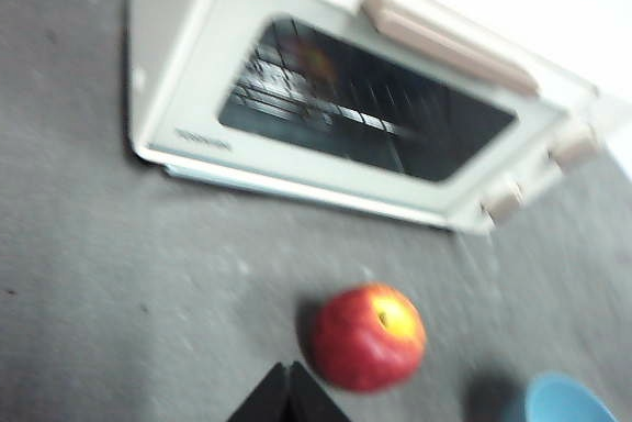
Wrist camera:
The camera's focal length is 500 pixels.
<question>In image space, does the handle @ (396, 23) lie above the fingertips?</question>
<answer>Yes.</answer>
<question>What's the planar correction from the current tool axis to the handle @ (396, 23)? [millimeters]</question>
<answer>The gripper should go 56 mm right and 93 mm up.</answer>
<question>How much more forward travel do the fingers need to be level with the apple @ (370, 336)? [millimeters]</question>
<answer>Roughly 171 mm.</answer>
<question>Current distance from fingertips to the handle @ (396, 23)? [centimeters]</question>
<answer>21.5 cm from the fingertips.</answer>
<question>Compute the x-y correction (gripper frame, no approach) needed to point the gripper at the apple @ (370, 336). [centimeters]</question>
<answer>To center the apple @ (370, 336) on the tool axis, the gripper moves 5.0 cm right and 8.7 cm down.</answer>
